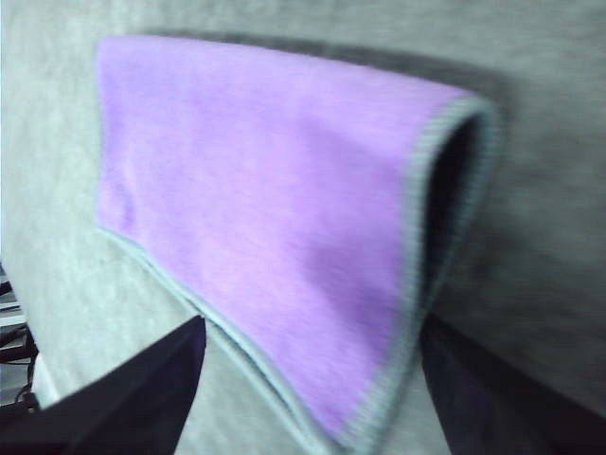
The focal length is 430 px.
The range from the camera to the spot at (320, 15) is 15.0 centimetres.
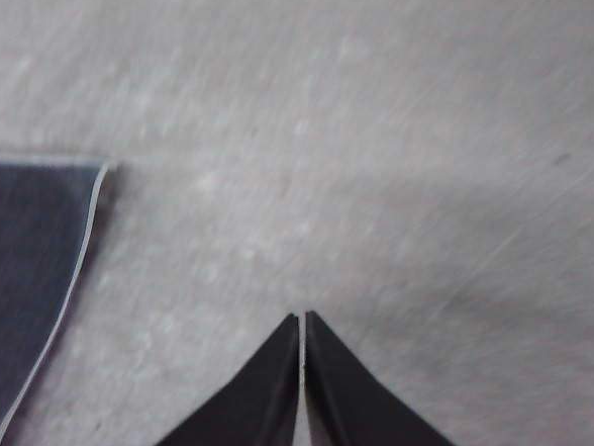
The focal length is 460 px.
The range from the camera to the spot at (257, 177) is 35.3 centimetres.
